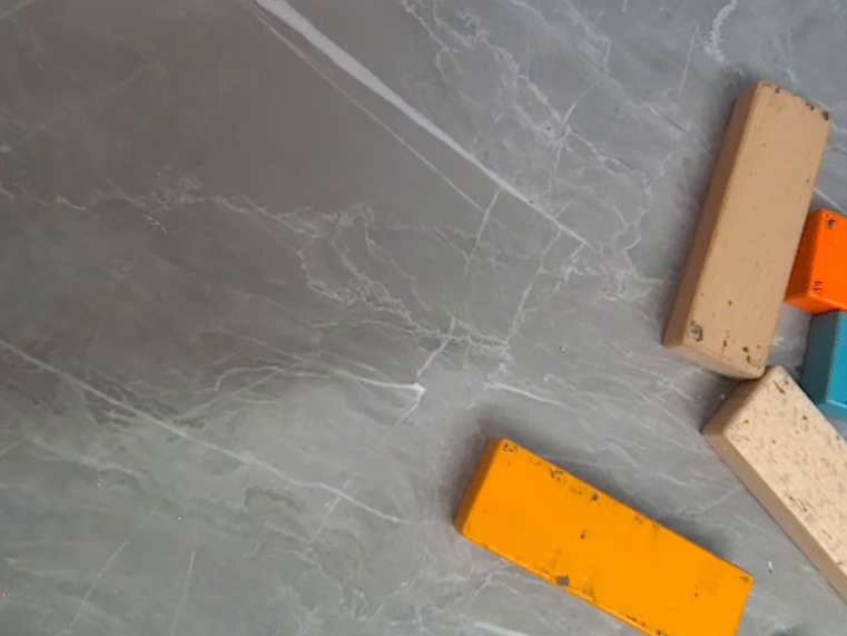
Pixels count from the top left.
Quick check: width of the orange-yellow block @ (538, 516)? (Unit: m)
Just about 0.027 m.
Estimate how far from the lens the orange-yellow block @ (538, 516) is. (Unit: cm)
20.9 cm, roughly.
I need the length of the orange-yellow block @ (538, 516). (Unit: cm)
It's about 8.7 cm long.
